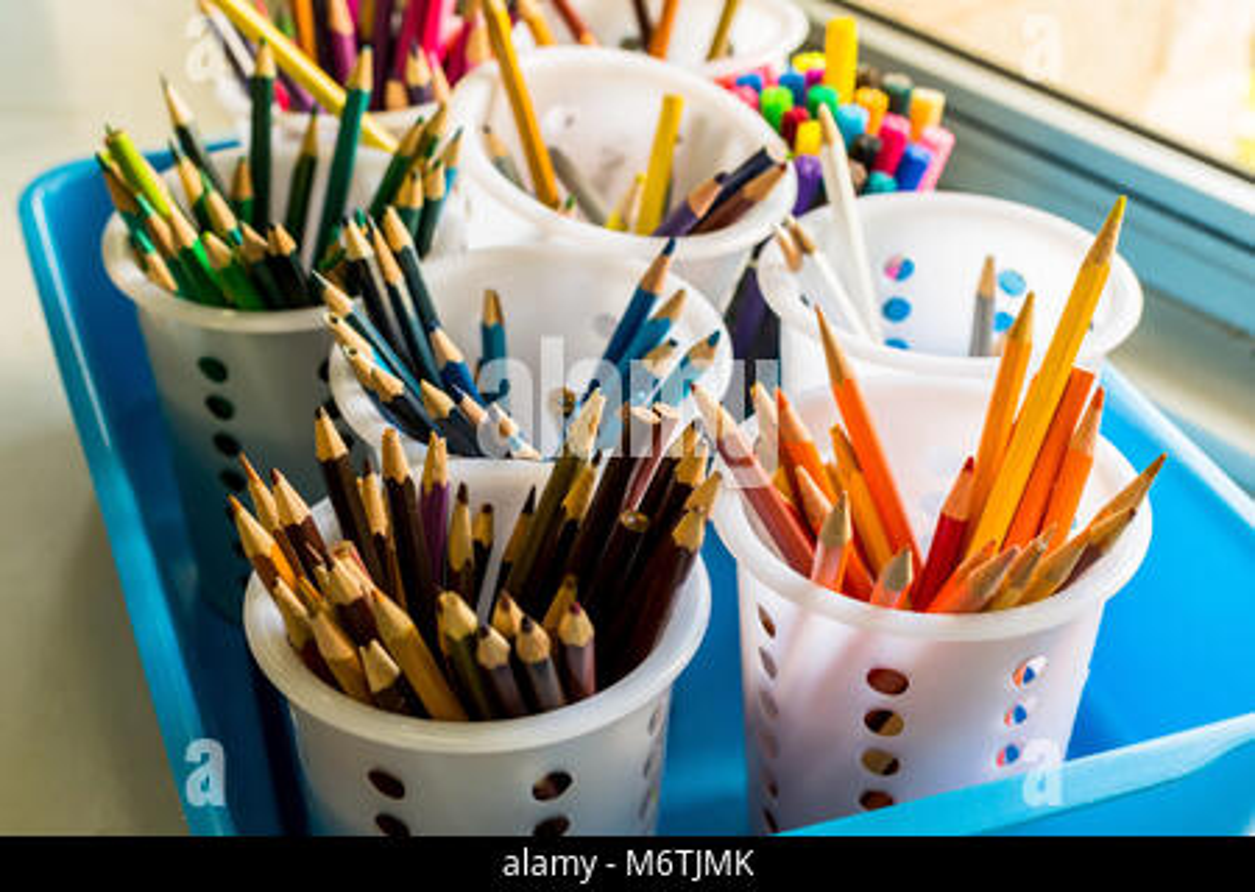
Distance of the blue-dotted plastic cup near (944, 285) from the lens?
(A) 120.8 cm
(B) 244.2 cm
(C) 59.7 cm
-> C
Tell me the distance from the viewpoint to the yellow pencil near (1047, 386).
(A) 26.0 cm
(B) 46.4 cm
-> B
Depth estimate for the green pencil near (347, 149), please.
(A) 103.2 cm
(B) 57.6 cm
-> B
What's the z-distance of the orange pencil near (868, 444) from the camera?
(A) 48.2 cm
(B) 68.5 cm
-> A
Which of these is closer to the viewer: the surface at (419, 333) or the surface at (1214, 268)?
(A) the surface at (419, 333)
(B) the surface at (1214, 268)
-> A
